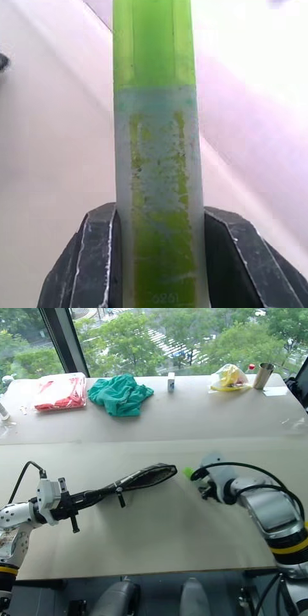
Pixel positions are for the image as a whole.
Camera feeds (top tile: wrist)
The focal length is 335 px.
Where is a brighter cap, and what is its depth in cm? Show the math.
Position in the image: (152, 33)
Endpoints: (113, 39), (191, 34)
Size in pixels = sqrt((191 - 113)**2 + (39 - 34)**2) = 78 px
Real size ~ 2.2 cm
Distance from the camera = focal length * real size / size in pixels = 335 * 2.2 / 78 = 9.4 cm
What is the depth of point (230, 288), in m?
0.070
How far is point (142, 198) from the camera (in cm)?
8.6
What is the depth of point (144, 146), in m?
0.088
